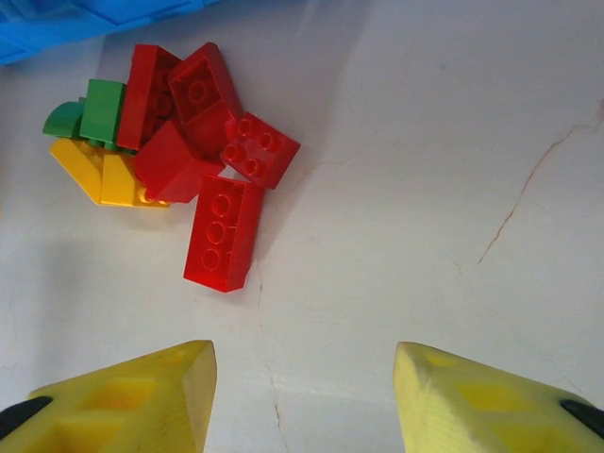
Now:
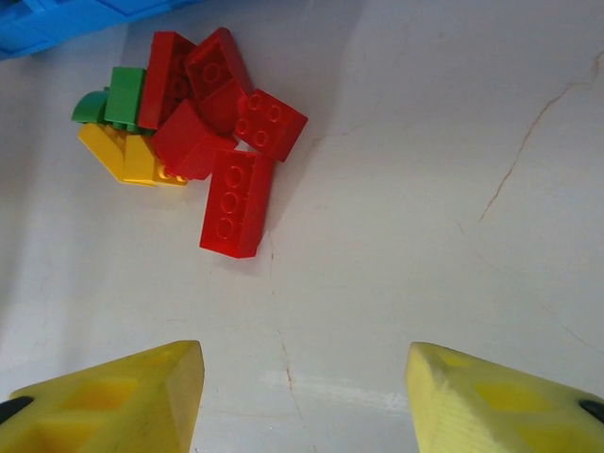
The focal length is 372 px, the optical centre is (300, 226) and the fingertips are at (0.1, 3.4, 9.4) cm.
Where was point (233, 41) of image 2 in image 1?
[222, 59]
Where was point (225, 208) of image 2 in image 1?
[211, 238]
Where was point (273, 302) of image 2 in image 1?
[261, 336]
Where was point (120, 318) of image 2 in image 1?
[97, 344]
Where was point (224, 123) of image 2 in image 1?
[210, 146]
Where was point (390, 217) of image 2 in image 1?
[385, 254]
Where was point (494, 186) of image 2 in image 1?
[494, 228]
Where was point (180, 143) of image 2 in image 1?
[163, 166]
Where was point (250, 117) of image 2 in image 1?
[239, 143]
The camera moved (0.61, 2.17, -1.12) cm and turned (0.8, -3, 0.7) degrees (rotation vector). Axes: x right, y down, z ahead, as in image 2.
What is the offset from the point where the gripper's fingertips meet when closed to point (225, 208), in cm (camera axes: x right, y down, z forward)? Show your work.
Same point in image 1: (211, 238)
Lens distortion: small
Without the rotation = (211, 238) rotated by (-0.8, 3, -0.7) degrees = (231, 244)
Shift in y = 244 - 208 = 36 px
Pixels from centre = 244 - 226 = 18 px
Depth = (focal length × move down - pixels from centre × move ahead) / shift = (372 × 2.17 - 18 × (-1.12)) / 36 = (807.24 - (-20.16)) / 36 = 827.4 / 36 = 23.0 cm
Right of the camera = (x - centre x) × depth / focal length = (225 - 300) × 23.0 / 372 = -4.6 cm
Down from the camera = (y - centre y) × depth / focal length = (208 - 226) × 23.0 / 372 = -1.1 cm
From the fingertips = (right, down, depth) - fingertips = (-4.6, -1.1, 23.0) - (0.1, 3.4, 9.4) = (-4.7, -4.5, 13.6) cm
Is that point where the fingertips would close? no
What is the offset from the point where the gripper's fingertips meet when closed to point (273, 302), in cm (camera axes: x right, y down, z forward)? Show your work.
Same point in image 1: (261, 336)
Lens distortion: small
Without the rotation = (261, 336) rotated by (-0.8, 3, -0.7) degrees = (282, 342)
Shift in y = 342 - 302 = 40 px
Pixels from centre = 342 - 226 = 116 px
Depth = (focal length × move down - pixels from centre × move ahead) / shift = (372 × 2.17 - 116 × (-1.12)) / 40 = (807.24 - (-129.92)) / 40 = 937.16 / 40 = 23.4 cm
Right of the camera = (x - centre x) × depth / focal length = (273 - 300) × 23.4 / 372 = -1.7 cm
Down from the camera = (y - centre y) × depth / focal length = (302 - 226) × 23.4 / 372 = 4.8 cm
From the fingertips = (right, down, depth) - fingertips = (-1.7, 4.8, 23.4) - (0.1, 3.4, 9.4) = (-1.8, 1.4, 14.0) cm
Is that point where the fingertips would close? no
